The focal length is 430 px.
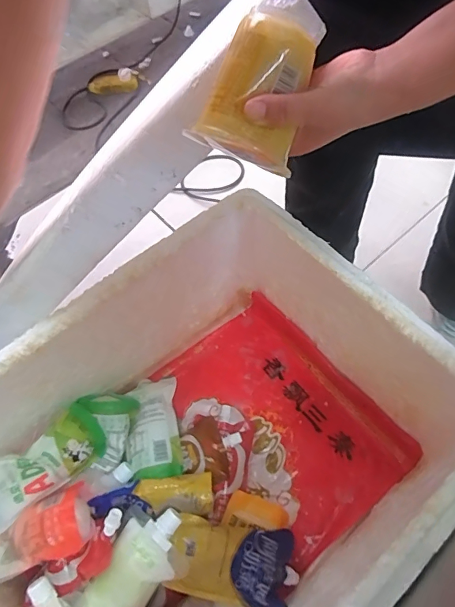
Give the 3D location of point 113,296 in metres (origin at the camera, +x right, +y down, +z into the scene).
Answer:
(-0.140, -0.009, 0.535)

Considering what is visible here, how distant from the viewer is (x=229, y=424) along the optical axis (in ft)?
2.256

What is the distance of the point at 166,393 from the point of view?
26.67 inches

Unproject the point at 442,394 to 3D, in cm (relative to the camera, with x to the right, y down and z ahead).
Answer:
(25.1, 10.7, 50.2)

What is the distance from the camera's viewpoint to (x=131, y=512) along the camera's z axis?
0.564m

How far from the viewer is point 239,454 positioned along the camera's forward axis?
65.7cm

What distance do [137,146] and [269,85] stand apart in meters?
0.150

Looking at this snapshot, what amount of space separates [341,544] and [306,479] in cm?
10.1

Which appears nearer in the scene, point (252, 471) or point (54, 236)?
point (54, 236)

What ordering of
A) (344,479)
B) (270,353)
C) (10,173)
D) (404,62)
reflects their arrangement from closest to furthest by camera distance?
(404,62)
(10,173)
(344,479)
(270,353)

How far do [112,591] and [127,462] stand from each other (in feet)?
0.512

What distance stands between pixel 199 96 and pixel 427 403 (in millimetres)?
441

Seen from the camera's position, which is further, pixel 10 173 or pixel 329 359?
pixel 329 359

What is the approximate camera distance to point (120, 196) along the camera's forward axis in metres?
0.426

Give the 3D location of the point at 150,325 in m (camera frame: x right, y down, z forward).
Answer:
(-0.113, 0.033, 0.638)

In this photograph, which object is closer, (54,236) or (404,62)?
(404,62)

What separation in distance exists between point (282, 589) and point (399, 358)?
0.341m

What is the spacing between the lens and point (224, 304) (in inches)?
30.28

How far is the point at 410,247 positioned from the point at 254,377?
624mm

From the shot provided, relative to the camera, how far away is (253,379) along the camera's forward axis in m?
0.741

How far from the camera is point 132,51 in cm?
176.9

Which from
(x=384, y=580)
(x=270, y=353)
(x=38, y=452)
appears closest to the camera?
(x=384, y=580)

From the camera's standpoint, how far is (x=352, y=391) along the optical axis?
685 mm
